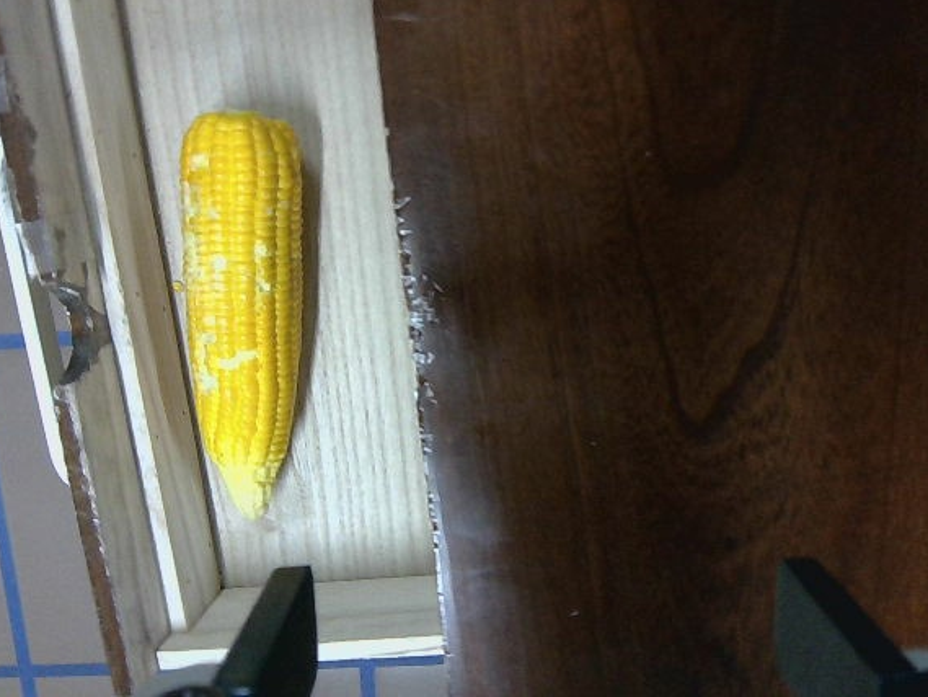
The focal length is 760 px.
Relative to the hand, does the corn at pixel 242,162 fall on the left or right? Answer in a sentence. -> The side of the gripper that the corn at pixel 242,162 is on is the left.
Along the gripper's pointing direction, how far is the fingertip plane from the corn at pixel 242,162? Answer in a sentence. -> For the fingertips to be even with the corn at pixel 242,162, the arm must advance 14.8 centimeters.
